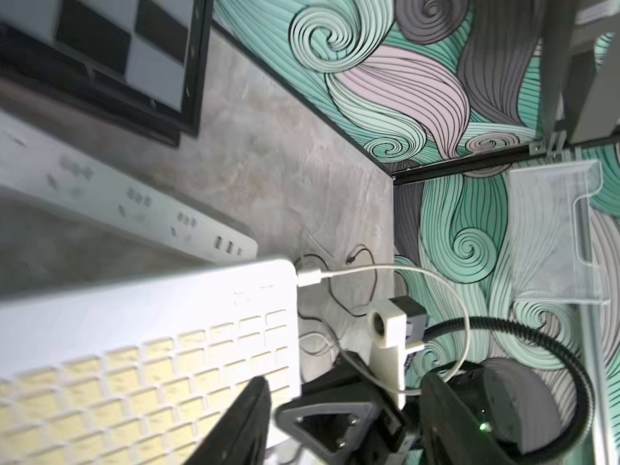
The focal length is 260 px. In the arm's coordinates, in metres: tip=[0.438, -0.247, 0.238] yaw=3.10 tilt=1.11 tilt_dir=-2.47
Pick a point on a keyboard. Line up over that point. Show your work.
Keyboard: pixel (114, 370)
Where the gripper would land: (179, 343)
Gap right in the image ≈ -0.026 m
Gap up in the image ≈ -0.011 m
Image right, in the arm's axes = (cos(yaw), sin(yaw)) = (cos(3.10), sin(3.10)) = (-0.999, 0.042)
Image up, in the arm's axes = (-sin(yaw), cos(yaw)) = (-0.042, -0.999)
Move = gap right * image right + gap up * image up = -0.026 * (-0.999, 0.042) + (-0.011) * (-0.042, -0.999) = (0.026, 0.010) m
Target = tip + move = (0.438, -0.247) + (0.026, 0.010) = (0.464, -0.237) m
Length of the move = sqrt(0.026^2 + 0.010^2) = 0.028 m
Lined up already (within 0.02 m)? 0.028 >= 0.02, so no
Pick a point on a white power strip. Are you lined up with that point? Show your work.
White power strip: pixel (179, 226)
Where the gripper would land: (179, 343)
Gap right in the image ≈ 0.034 m
Gap up in the image ≈ 0.083 m
Image right, in the arm's axes = (cos(yaw), sin(yaw)) = (cos(3.10), sin(3.10)) = (-0.999, 0.042)
Image up, in the arm's axes = (-sin(yaw), cos(yaw)) = (-0.042, -0.999)
Move = gap right * image right + gap up * image up = 0.034 * (-0.999, 0.042) + 0.083 * (-0.042, -0.999) = (-0.037, -0.081) m
Target = tip + move = (0.438, -0.247) + (-0.037, -0.081) = (0.401, -0.328) m
Length of the move = sqrt((-0.037)^2 + (-0.081)^2) = 0.089 m
Lined up (within 0.02 m)? 0.089 >= 0.02, so no
